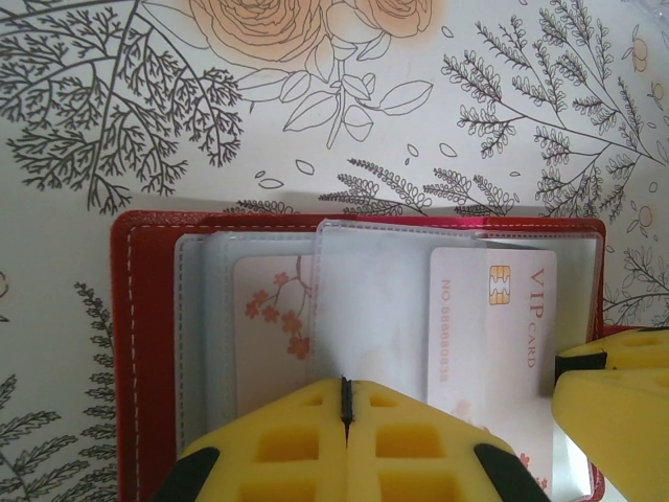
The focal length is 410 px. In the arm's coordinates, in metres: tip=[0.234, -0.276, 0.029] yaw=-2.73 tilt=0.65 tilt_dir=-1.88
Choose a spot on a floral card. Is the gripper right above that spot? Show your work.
Floral card: pixel (274, 325)
Where the gripper would land: (318, 382)
Gap right in the picture ≈ -0.016 m
Gap up in the picture ≈ 0.019 m
Picture right, in the arm's axes = (cos(yaw), sin(yaw)) = (cos(-2.73), sin(-2.73)) = (-0.916, -0.400)
Picture up, in the arm's axes = (-sin(yaw), cos(yaw)) = (0.400, -0.916)
Move = gap right * picture right + gap up * picture up = -0.016 * (-0.916, -0.400) + 0.019 * (0.400, -0.916) = (0.022, -0.011) m
Goal = tip + move = (0.234, -0.276) + (0.022, -0.011) = (0.256, -0.287) m
Length of the move = sqrt(0.022^2 + (-0.011)^2) = 0.025 m
Lined up (within 0.02 m)? 0.025 >= 0.02, so no
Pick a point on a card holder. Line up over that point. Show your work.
Card holder: pixel (147, 357)
Where the gripper would land: (318, 382)
Gap right in the picture ≈ -0.041 m
Gap up in the picture ≈ 0.013 m
Picture right, in the arm's axes = (cos(yaw), sin(yaw)) = (cos(-2.73), sin(-2.73)) = (-0.916, -0.400)
Picture up, in the arm's axes = (-sin(yaw), cos(yaw)) = (0.400, -0.916)
Move = gap right * picture right + gap up * picture up = -0.041 * (-0.916, -0.400) + 0.013 * (0.400, -0.916) = (0.043, 0.004) m
Goal = tip + move = (0.234, -0.276) + (0.043, 0.004) = (0.277, -0.272) m
Length of the move = sqrt(0.043^2 + 0.004^2) = 0.043 m
Lined up already (within 0.02 m)? 0.043 >= 0.02, so no
